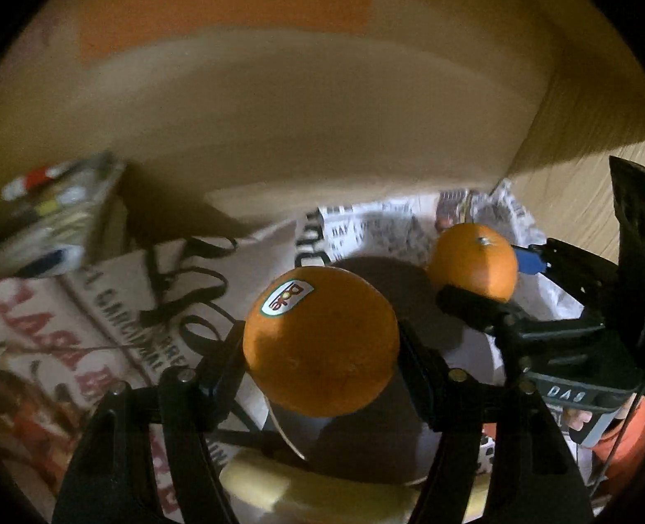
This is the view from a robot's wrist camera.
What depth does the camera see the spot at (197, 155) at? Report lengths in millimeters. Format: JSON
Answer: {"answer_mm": 165}
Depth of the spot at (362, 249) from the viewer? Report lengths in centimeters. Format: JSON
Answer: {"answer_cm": 27.6}
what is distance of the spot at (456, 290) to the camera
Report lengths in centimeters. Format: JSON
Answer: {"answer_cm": 12.5}
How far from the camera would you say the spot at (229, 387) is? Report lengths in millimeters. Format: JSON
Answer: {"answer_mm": 78}
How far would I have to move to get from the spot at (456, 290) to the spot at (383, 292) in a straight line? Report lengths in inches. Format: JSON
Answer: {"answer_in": 3.9}
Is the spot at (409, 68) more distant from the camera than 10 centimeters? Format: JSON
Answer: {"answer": true}
